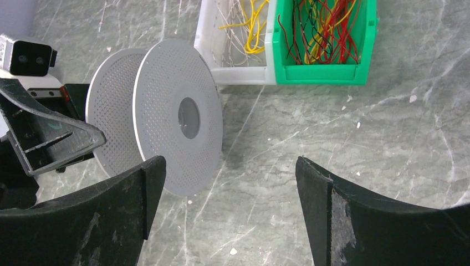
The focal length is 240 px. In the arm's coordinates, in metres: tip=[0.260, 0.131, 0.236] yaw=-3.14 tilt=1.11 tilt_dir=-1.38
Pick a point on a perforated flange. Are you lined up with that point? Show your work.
Perforated flange: pixel (177, 105)
Spot straight below the gripper: (290, 173)
Offset right in the picture ≈ -0.104 m
Offset up in the picture ≈ 0.074 m
Picture right, in the arm's axes = (cos(yaw), sin(yaw)) = (cos(-3.14), sin(-3.14)) = (-1.000, -0.002)
Picture up, in the arm's axes = (-sin(yaw), cos(yaw)) = (0.002, -1.000)
Move = offset right × picture right + offset up × picture up = -0.104 × (-1.000, -0.002) + 0.074 × (0.002, -1.000) = (0.104, -0.074) m
Goal = tip + move = (0.260, 0.131) + (0.104, -0.074) = (0.364, 0.057) m
Distance to move = √(0.104² + (-0.074)²) = 0.128 m
Lined up (within 0.02 m)? 0.128 ≥ 0.02, so no
